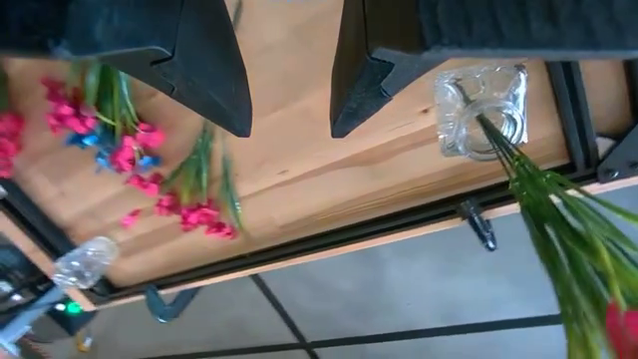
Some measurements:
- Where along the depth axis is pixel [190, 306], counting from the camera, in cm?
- Depth: 223.9 cm.
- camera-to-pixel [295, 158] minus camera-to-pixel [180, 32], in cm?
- 36.3 cm behind.
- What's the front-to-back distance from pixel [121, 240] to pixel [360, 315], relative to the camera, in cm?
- It's 122.0 cm deeper.
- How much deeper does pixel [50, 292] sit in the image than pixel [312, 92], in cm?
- Roughly 106.3 cm farther from the camera.
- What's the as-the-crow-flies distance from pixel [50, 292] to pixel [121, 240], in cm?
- My estimate is 123.1 cm.
